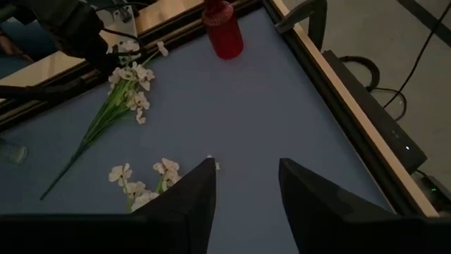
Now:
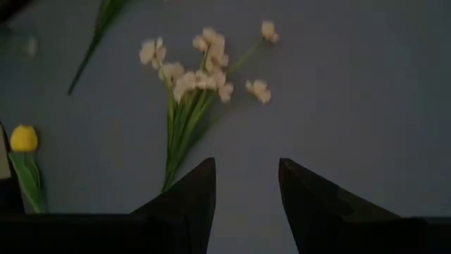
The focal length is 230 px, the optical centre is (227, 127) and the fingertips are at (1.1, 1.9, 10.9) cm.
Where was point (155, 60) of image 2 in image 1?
[121, 179]
